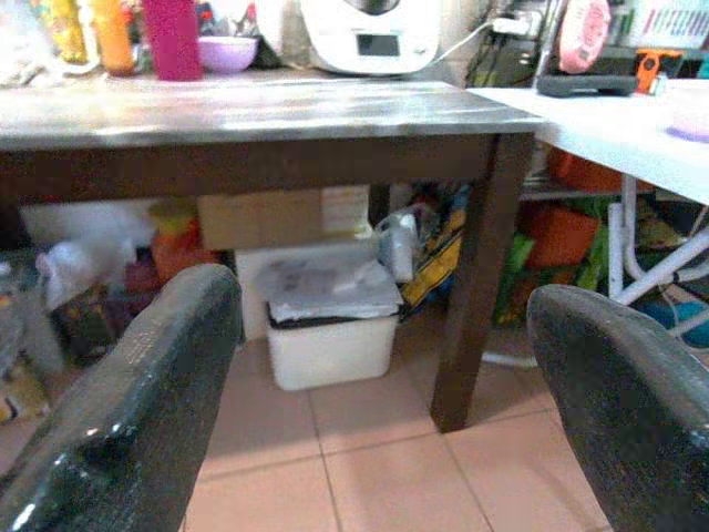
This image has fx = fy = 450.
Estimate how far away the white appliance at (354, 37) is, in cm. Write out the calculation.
Real size ≈ 26.1 cm
Edges: (310, 37), (438, 37)
Size in pixels = 438 - 310 = 128 px
Depth = focal length · real size / size in pixels = 450 · 26.1 / 128 = 91.8 cm
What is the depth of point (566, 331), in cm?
8.8
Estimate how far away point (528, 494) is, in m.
0.901
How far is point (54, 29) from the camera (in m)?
0.914
